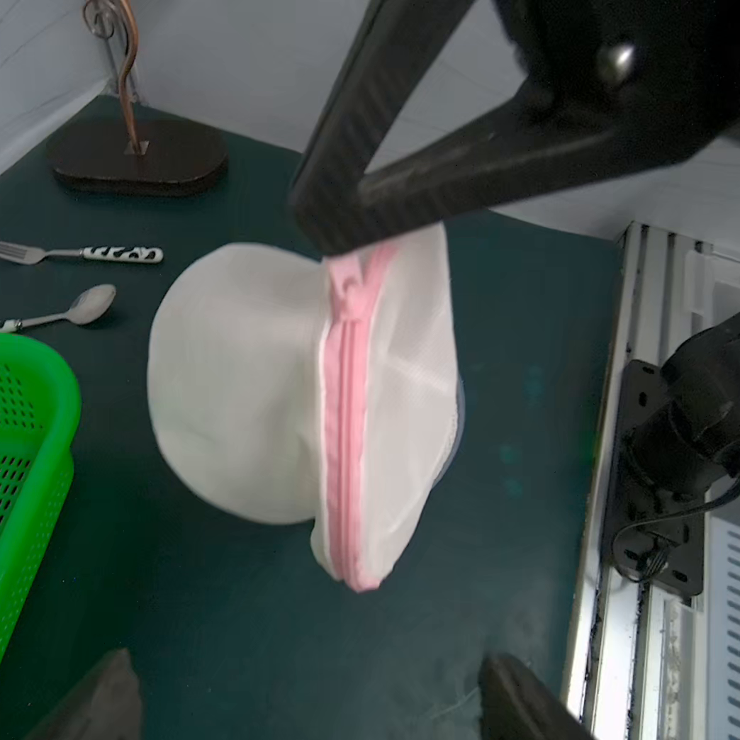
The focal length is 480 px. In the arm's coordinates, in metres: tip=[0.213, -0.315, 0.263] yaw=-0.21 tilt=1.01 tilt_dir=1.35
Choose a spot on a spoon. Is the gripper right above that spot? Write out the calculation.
Spoon: pixel (88, 308)
Where the gripper would land: (304, 707)
Error right in the picture ~ -0.209 m
Error up in the picture ~ 0.313 m
Picture right, in the arm's axes = (cos(yaw), sin(yaw)) = (cos(-0.21), sin(-0.21)) = (0.978, -0.208)
Picture up, in the arm's axes = (-sin(yaw), cos(yaw)) = (0.208, 0.978)
Move = error right * picture right + error up * picture up = -0.209 * (0.978, -0.208) + 0.313 * (0.208, 0.978) = (-0.139, 0.350) m
New position = tip + move = (0.213, -0.315) + (-0.139, 0.350) = (0.074, 0.035) m
Distance to move = sqrt((-0.139)**2 + 0.350**2) = 0.377 m
Lined up (within 0.02 m)? 0.377 >= 0.02, so no
